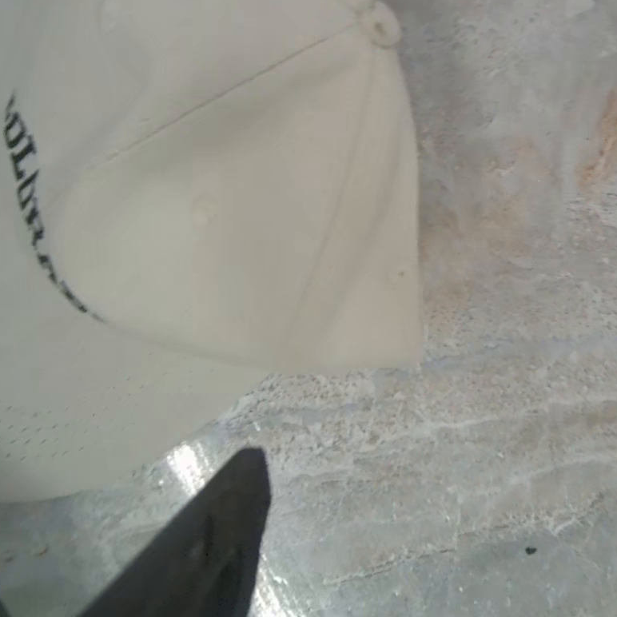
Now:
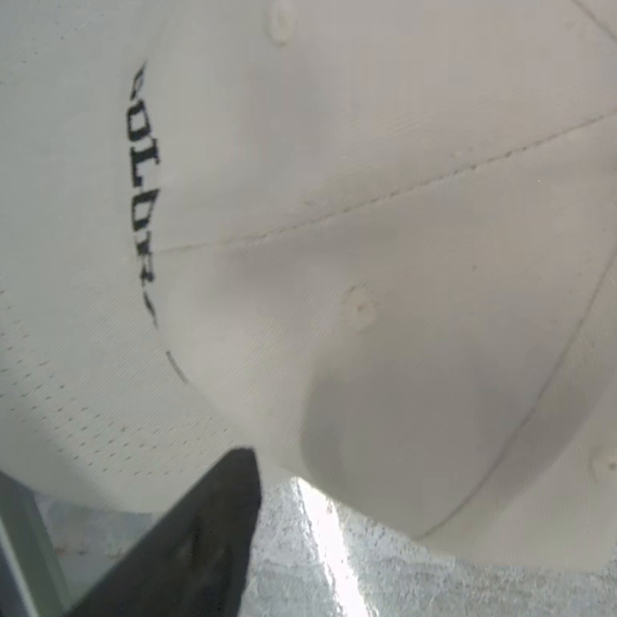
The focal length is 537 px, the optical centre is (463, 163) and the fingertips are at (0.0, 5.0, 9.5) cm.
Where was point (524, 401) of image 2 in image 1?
[321, 227]
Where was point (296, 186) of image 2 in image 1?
[135, 115]
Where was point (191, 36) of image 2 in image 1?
[46, 53]
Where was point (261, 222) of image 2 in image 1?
[115, 145]
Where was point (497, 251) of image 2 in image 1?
[286, 138]
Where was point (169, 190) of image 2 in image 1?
[45, 167]
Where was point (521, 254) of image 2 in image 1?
[303, 136]
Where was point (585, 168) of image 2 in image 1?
[325, 70]
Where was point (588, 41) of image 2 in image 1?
out of view
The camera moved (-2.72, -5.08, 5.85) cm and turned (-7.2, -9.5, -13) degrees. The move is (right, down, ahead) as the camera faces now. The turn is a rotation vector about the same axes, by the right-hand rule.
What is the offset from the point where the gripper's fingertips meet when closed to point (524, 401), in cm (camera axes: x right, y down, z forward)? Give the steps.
In image 1: (321, 227)
Lens distortion: small
Corrected for the turn = (321, 227) rotated by (7.2, 9.5, 13) degrees = (410, 136)
Parallax in y = 136 - 401 = -265 px
Pixels from centre = 136 - 163 = -27 px
Depth = (focal length · move down - pixels from centre · move ahead) / parallax = (537 · (-5.08) - (-27) · 5.85) / (-265) = (-2727.96 - (-157.95)) / (-265) = -2570.01 / (-265) = 9.7 cm
Right of the camera ≈ 1.1 cm
Down from the camera ≈ 4.0 cm
From the fingertips = (right, down, depth) - fingertips = (1.1, 4.0, 9.7) - (0.0, 5.0, 9.5) = (1.1, -1.0, 0.2) cm
Would the fingertips close on that exact spot? maybe
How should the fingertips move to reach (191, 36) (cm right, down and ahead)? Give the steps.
In image 1: (46, 53)
Lens distortion: small
Corrected for the turn = (46, 53) rotated by (7.2, 9.5, 13) degrees = (198, -81)
Parallax in y = -81 - 36 = -117 px
Pixels from centre = -81 - 163 = -244 px
Depth = (focal length · move down - pixels from centre · move ahead) / parallax = (537 · (-5.08) - (-244) · 5.85) / (-117) = (-2727.96 - (-1427.4)) / (-117) = -1300.56 / (-117) = 11.1 cm
Right of the camera = (x - centre x) · depth / focal length = (191 - 463) · 11.1 / 537 = -5.6 cm
Down from the camera = (y - centre y) · depth / focal length = (36 - 163) · 11.1 / 537 = -2.6 cm
From the fingertips = (right, down, depth) - fingertips = (-5.6, -2.6, 11.1) - (0.0, 5.0, 9.5) = (-5.6, -7.6, 1.6) cm
Would the fingertips close on that exact spot? no
